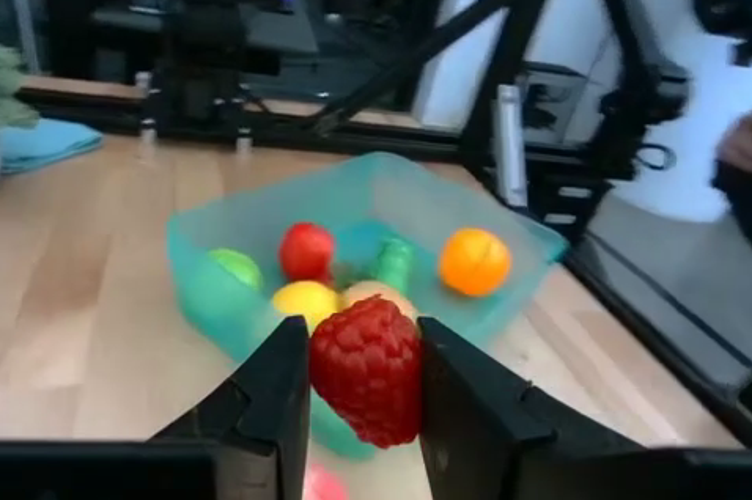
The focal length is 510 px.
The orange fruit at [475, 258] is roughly 0.05 m across.
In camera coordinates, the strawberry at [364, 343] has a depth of 0.09 m.
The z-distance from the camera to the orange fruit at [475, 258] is 0.40 m.
